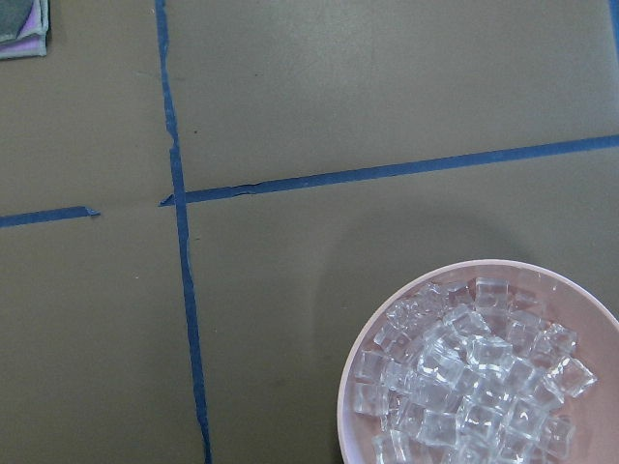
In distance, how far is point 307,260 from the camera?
39.5 centimetres

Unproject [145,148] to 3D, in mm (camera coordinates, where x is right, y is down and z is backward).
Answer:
(-149, -74, -405)

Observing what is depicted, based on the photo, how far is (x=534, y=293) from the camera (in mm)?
327

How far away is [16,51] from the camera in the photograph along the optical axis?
0.411 m

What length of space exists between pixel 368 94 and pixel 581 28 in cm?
19.7

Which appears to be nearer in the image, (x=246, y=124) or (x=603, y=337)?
(x=603, y=337)

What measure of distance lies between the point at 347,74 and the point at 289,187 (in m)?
0.114

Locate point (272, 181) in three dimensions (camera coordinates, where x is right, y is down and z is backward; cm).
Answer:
(-3.4, -4.4, -39.9)

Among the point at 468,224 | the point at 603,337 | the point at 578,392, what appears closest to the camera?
the point at 603,337

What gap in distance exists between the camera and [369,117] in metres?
0.399

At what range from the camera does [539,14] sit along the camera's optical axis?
0.397 metres

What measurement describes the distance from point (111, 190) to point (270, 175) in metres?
0.144

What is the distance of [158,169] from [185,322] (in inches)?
5.48

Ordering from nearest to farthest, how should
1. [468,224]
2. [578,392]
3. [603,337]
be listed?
[603,337] < [578,392] < [468,224]

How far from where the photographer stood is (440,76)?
1.306ft

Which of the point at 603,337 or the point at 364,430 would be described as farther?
the point at 364,430

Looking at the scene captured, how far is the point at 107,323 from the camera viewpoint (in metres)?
0.399

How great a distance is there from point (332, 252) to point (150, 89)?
22.2 centimetres

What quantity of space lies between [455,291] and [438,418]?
9.4 cm

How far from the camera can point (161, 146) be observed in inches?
15.91

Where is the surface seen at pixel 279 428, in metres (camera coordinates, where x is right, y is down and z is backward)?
(-0.028, 0.172, -0.388)

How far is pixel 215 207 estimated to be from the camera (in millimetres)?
400

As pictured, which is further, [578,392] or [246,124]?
[246,124]
